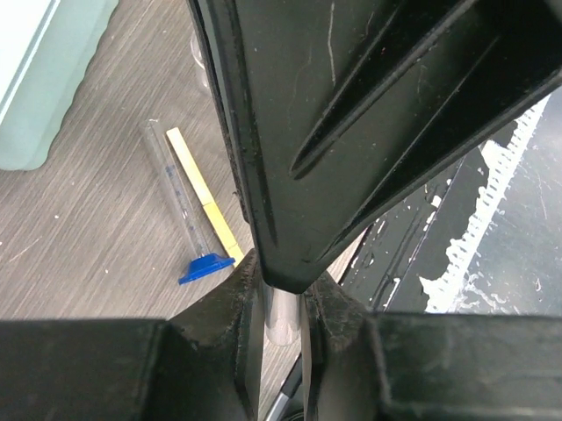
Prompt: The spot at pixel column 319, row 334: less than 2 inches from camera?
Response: Nope.

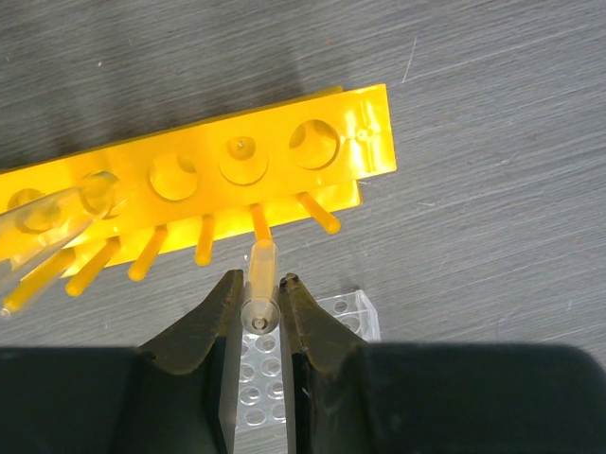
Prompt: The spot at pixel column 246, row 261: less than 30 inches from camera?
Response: Yep.

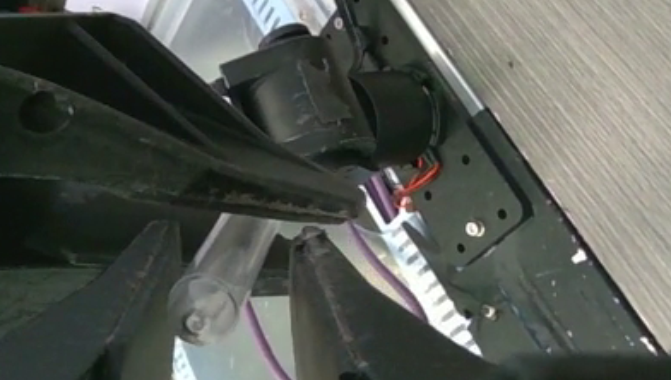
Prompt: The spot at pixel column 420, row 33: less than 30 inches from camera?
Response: Yep.

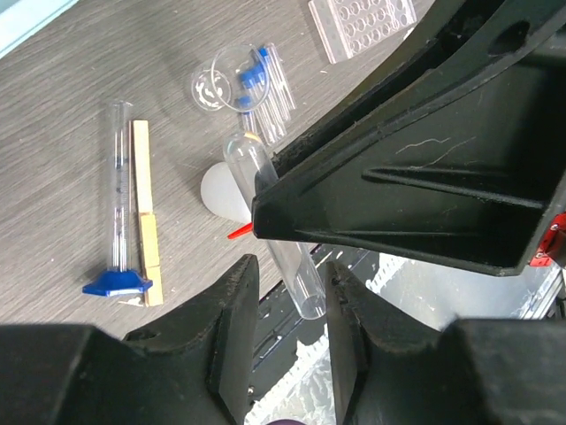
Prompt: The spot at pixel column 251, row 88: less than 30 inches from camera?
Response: Yep.

